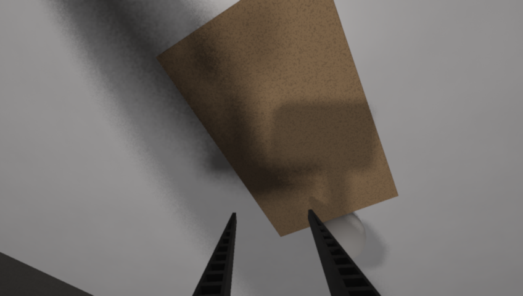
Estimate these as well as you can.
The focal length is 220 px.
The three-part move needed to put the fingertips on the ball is 3.3 in right, 2.2 in down and 1.5 in forward.
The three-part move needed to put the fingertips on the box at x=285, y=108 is 0.5 in right, 2.8 in up and 1.8 in forward.
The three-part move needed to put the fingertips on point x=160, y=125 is 4.4 in left, 1.8 in up and 3.6 in forward.
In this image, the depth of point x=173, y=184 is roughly 10.4 in.
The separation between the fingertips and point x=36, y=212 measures 13.3 in.
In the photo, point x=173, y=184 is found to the left of the gripper.
